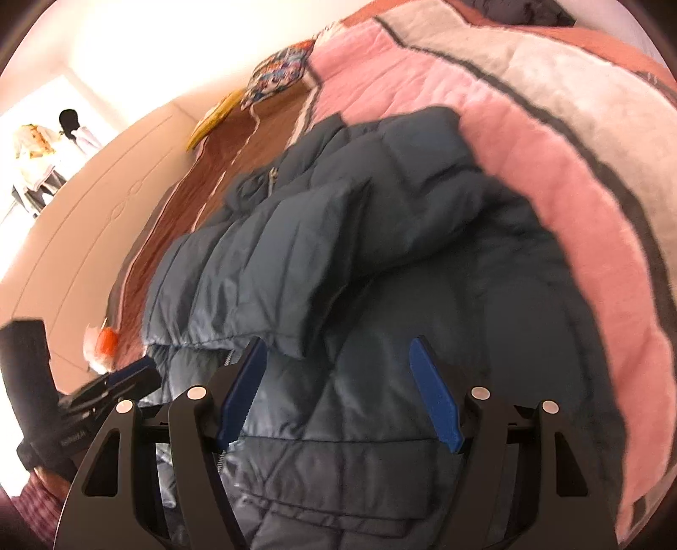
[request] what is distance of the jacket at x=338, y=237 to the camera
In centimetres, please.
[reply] 15cm
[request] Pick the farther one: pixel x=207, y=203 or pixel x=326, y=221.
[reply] pixel x=207, y=203
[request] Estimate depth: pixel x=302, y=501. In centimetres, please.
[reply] 11cm
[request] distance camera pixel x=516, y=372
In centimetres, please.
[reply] 10cm
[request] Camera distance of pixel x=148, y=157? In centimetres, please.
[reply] 101cm
